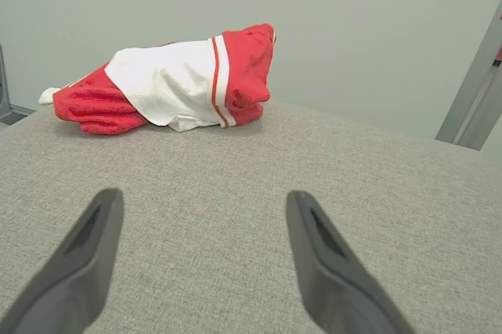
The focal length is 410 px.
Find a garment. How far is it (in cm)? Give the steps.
Location: (185, 87)
Edges: (55, 109), (267, 71)
Size in pixels = √((267 - 55)² + (109 - 71)²) = 215 px
True size ≈ 21.2 cm
Distance = focal length × true size / size in pixels = 410 × 21.2 / 215 = 40.4 cm
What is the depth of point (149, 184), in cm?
31.5
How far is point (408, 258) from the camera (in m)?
0.271
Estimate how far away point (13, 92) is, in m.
1.006
